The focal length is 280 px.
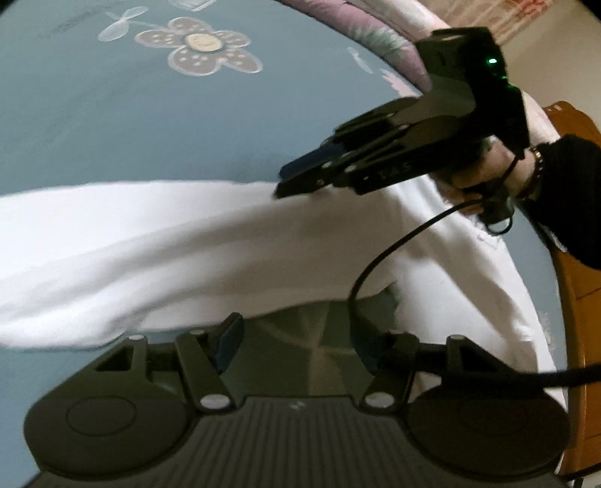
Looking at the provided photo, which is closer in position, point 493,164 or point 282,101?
point 493,164

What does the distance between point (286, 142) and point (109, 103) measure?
0.638 ft

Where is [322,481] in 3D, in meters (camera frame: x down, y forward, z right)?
(0.041, 0.039, 0.003)

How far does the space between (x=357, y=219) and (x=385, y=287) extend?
0.245ft

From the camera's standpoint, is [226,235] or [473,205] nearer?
[226,235]

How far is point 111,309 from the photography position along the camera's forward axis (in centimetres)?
14.1

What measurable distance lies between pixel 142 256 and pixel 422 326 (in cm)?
26.4

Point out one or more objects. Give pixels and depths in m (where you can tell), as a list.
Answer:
- black cable (370, 269)
- blue bed sheet (112, 124): 0.186 m
- white garment (187, 244): 0.186 m

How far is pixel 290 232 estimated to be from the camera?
0.759 feet

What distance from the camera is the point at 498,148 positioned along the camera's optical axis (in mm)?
201

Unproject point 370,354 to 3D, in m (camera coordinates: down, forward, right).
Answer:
(0.043, 0.114, 0.028)

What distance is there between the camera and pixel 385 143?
0.665 ft

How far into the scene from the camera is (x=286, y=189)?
22.9 centimetres

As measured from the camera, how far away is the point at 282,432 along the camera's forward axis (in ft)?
0.172

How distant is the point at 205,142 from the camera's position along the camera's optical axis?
0.757ft

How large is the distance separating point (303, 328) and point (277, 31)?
521 mm

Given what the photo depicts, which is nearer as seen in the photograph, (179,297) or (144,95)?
(179,297)

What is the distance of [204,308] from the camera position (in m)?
0.177
